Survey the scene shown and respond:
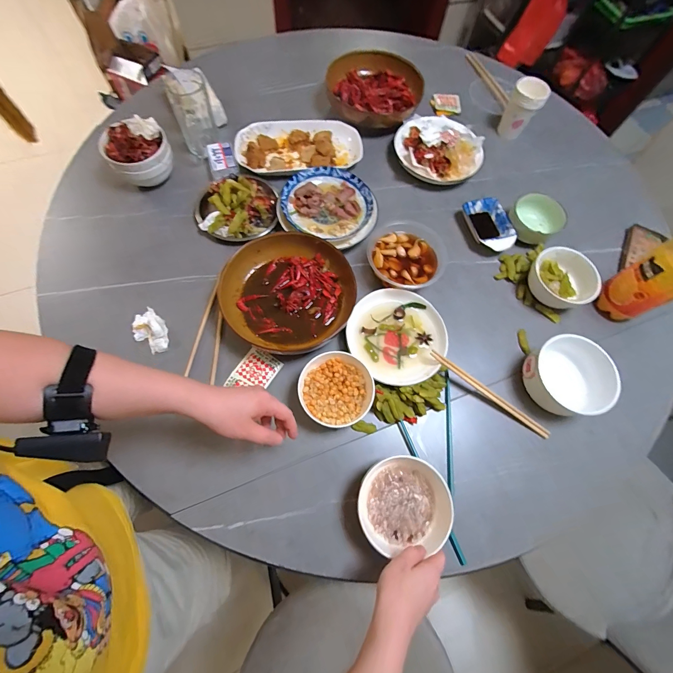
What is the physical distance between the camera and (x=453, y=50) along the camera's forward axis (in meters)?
0.943

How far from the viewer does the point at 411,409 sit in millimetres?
544

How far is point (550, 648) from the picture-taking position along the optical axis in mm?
1187

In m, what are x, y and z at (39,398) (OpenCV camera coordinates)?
(-0.277, 0.058, 0.302)

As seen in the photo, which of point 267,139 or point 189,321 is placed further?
point 267,139

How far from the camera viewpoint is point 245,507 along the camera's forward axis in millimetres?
489

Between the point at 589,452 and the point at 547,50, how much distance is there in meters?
2.120

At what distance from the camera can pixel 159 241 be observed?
648 millimetres

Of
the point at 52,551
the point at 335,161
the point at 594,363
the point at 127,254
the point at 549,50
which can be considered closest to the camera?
the point at 52,551

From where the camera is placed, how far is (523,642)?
125.0 centimetres

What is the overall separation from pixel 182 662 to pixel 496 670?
1.133 m

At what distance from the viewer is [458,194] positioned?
2.443ft

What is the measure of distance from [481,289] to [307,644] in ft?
2.725

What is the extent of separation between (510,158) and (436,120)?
207 mm

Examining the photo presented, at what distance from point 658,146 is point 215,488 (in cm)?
158.1

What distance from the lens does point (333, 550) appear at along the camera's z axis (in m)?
0.467

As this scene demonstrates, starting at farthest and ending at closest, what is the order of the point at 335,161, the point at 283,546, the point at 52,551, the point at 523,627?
the point at 523,627 > the point at 335,161 > the point at 283,546 > the point at 52,551

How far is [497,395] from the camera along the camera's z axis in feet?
1.835

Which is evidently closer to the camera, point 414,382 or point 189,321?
point 414,382

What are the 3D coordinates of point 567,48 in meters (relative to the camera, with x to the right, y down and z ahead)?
(1.237, -1.541, 1.733)

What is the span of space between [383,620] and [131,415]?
1.126 feet

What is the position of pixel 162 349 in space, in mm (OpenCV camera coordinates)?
(-306, 22, 569)

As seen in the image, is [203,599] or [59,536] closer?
[59,536]
